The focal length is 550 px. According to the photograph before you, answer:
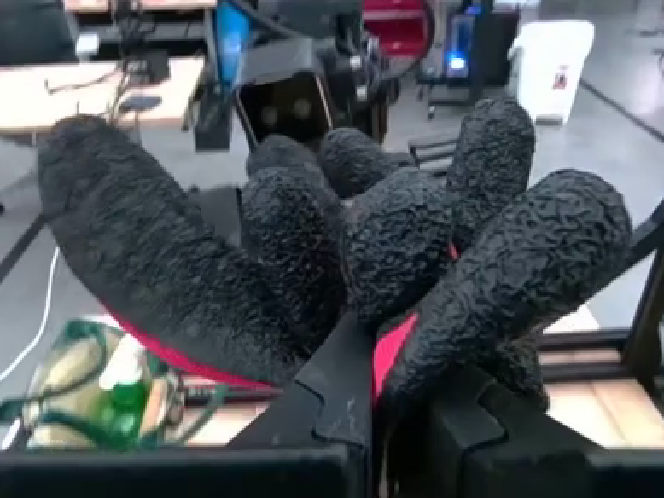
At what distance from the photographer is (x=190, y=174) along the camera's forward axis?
3.117 metres

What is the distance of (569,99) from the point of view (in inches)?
144.55

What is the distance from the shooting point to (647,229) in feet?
1.892

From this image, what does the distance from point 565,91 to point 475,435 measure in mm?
4032

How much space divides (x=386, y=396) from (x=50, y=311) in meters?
2.395

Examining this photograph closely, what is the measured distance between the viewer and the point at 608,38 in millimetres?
5277

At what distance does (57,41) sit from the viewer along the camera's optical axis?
2.740 meters

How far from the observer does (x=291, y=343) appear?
4.73 inches

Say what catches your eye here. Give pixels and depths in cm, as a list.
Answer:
- glove (168, 260): 12.0 cm

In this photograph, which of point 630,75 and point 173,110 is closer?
point 173,110

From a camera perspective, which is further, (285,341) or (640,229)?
(640,229)

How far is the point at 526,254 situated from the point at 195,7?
3.848 meters

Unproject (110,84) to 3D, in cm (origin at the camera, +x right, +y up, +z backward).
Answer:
(-80.8, 60.0, -199.6)

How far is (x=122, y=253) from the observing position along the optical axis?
118mm

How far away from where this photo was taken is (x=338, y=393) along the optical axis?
72 mm

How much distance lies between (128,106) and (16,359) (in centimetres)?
99.2

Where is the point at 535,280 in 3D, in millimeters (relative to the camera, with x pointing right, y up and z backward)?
(29, -4, -78)

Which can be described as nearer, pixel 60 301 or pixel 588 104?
pixel 60 301
